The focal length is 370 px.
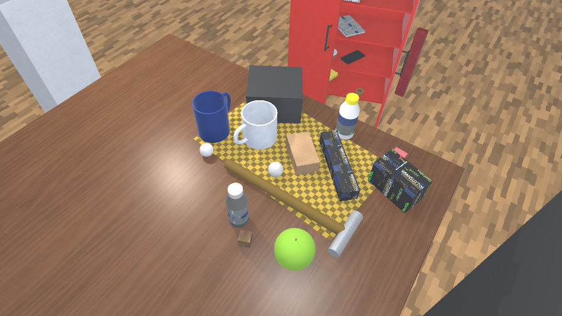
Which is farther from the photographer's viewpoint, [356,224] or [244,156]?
[244,156]

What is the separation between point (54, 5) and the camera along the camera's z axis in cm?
173.1

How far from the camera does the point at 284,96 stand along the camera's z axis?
0.94 metres

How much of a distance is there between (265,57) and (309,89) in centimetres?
56.9

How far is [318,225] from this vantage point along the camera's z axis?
813 millimetres

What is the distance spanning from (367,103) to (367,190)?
166.0cm

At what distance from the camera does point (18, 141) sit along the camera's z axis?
0.94 meters

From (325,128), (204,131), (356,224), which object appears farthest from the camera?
(325,128)

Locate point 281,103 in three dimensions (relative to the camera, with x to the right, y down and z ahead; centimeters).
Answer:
(0.2, -14.0, 95.0)

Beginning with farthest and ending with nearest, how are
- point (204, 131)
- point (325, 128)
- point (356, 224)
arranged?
point (325, 128) → point (204, 131) → point (356, 224)

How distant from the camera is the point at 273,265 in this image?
2.473 feet

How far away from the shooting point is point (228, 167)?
0.88 m

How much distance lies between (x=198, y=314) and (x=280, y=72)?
62.5cm

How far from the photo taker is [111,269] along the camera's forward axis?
2.426 ft

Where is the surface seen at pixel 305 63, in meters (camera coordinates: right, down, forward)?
(0.149, -0.571, 2.221)

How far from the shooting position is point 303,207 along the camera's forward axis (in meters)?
0.81

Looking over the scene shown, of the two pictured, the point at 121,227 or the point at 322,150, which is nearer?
the point at 121,227

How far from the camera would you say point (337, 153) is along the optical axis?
35.29 inches

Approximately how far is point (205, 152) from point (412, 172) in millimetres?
485

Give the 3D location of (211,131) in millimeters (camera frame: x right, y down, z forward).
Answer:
(-175, -65, 922)

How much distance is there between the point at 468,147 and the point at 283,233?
187.0cm

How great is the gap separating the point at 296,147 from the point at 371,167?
193mm
